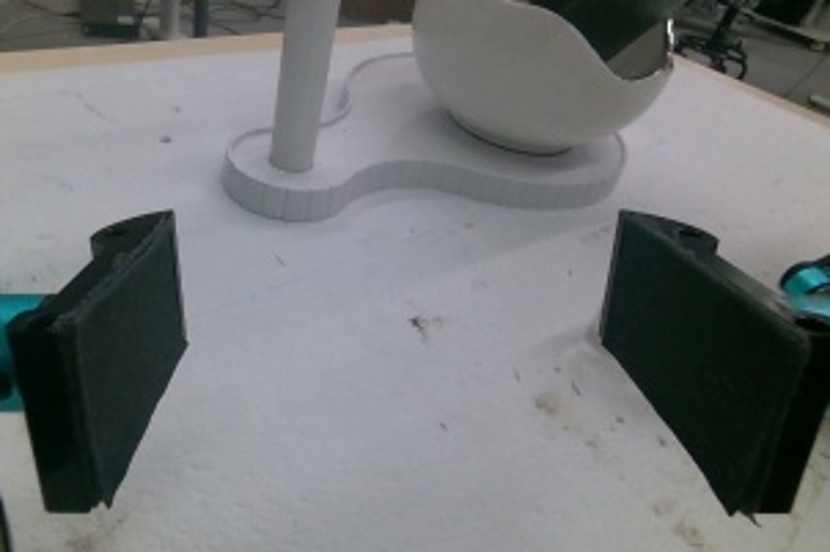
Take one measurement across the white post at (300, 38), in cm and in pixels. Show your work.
Physical size: about 1.8 cm
Endpoints: (284, 36), (330, 43)
Apparent size = sqrt((330 - 284)^2 + (43 - 36)^2) = 47 px
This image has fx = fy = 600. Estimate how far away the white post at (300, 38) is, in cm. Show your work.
Depth = focal length * physical size / apparent size = 600 * 1.8 / 47 = 23.0 cm
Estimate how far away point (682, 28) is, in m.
3.246
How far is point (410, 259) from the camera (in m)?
0.248
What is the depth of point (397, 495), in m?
0.163
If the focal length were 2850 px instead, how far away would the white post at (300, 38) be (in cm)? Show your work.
Depth = focal length * physical size / apparent size = 2850 * 1.8 / 47 = 109.1 cm
